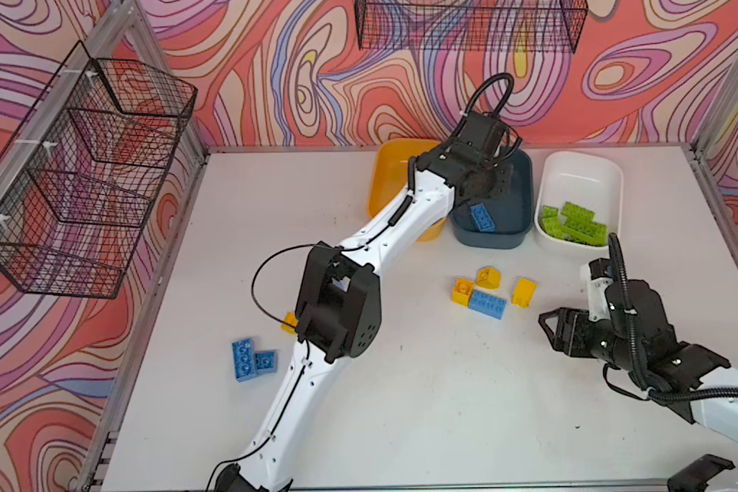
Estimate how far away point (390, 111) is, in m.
1.222
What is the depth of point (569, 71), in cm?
114.9
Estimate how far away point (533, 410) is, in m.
0.862
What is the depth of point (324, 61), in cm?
111.5
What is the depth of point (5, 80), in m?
0.710
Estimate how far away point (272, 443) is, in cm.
64.2
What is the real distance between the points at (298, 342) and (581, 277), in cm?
43.0
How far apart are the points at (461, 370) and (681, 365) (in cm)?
38.3
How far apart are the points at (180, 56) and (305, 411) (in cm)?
79.6
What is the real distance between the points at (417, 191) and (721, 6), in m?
0.764
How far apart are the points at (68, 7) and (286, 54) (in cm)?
38.3
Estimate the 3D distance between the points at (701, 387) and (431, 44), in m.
0.803
